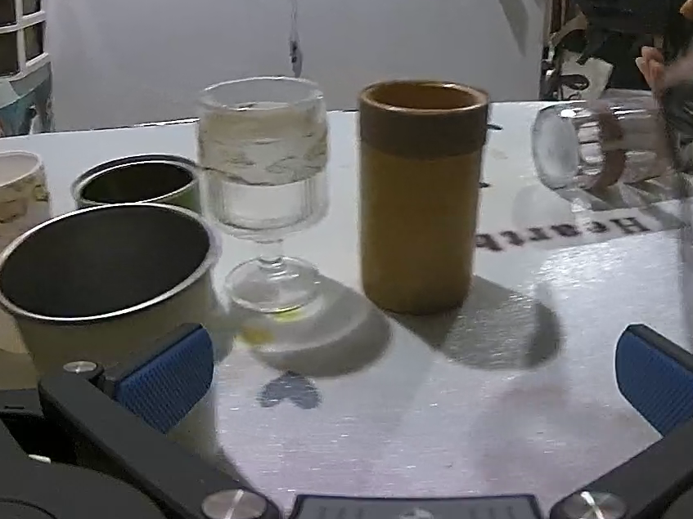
Operator: Work out how far the counter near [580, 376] is from the camera's viewpoint. [m] Roughly is fine. Answer in a sentence.
Robot: In this image, the depth of the counter is roughly 0.29 m.
Operator: For a 0.1 m opening, is the brown tumbler narrow enough? (yes/no)
Robot: Yes.
Operator: What is the true length of the brown tumbler, not its size in pixels (m)? Roughly is fine. Answer in a sentence.
Robot: Measured along its longest side, the brown tumbler is about 0.14 m.
